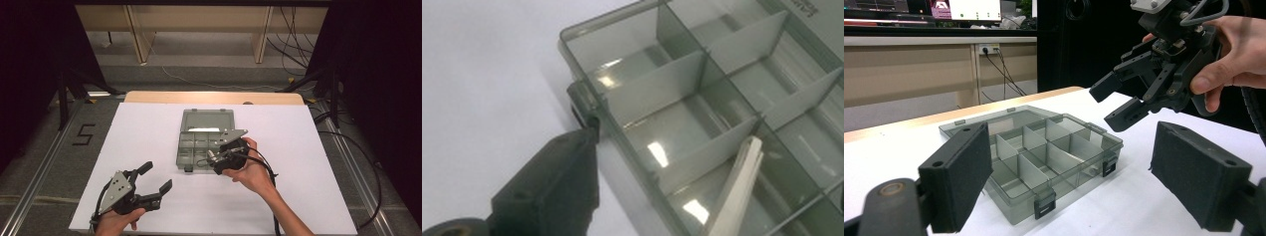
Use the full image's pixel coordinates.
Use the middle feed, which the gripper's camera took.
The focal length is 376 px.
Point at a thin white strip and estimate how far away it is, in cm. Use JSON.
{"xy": [741, 176], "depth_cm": 18.7}
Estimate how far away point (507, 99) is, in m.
0.223
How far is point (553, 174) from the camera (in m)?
0.073
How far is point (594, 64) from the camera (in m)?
0.231
